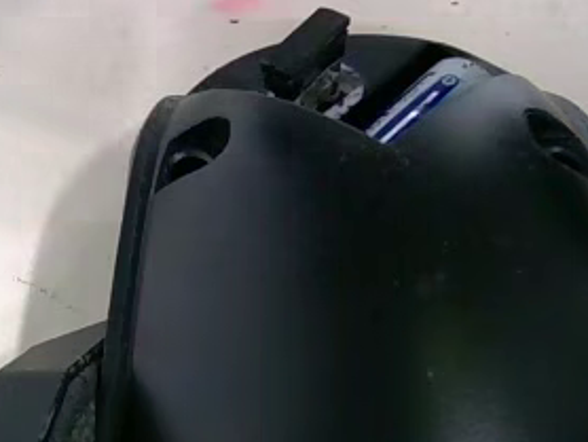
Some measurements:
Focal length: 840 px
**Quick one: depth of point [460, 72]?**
approximately 111mm

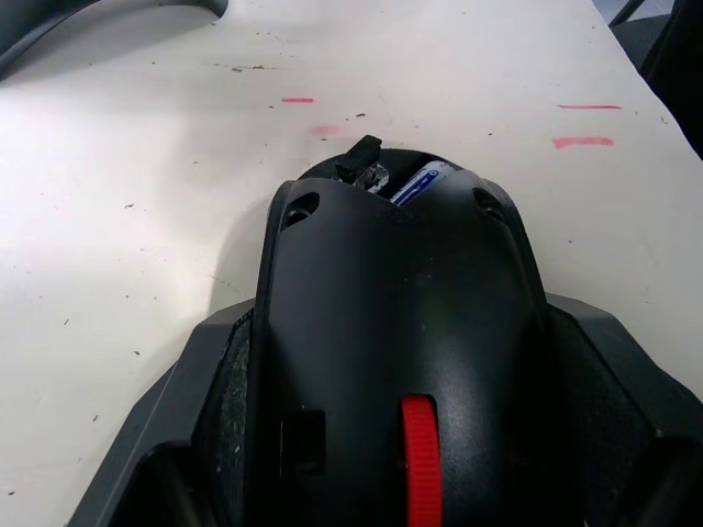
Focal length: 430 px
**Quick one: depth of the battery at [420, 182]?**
approximately 107mm

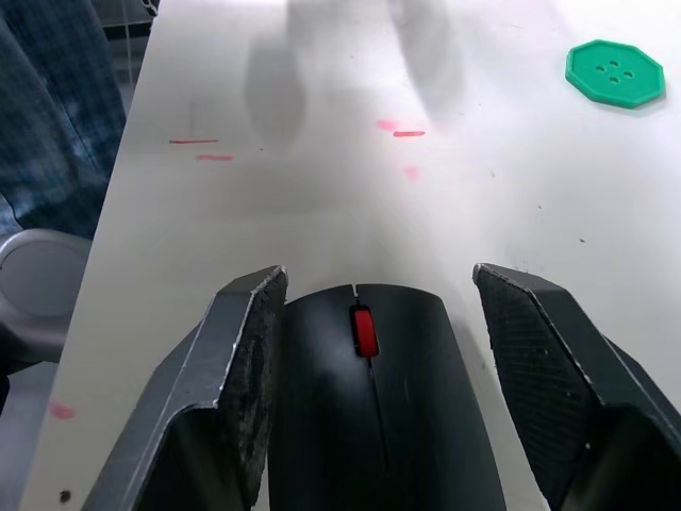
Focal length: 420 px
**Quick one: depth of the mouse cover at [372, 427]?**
approximately 102mm

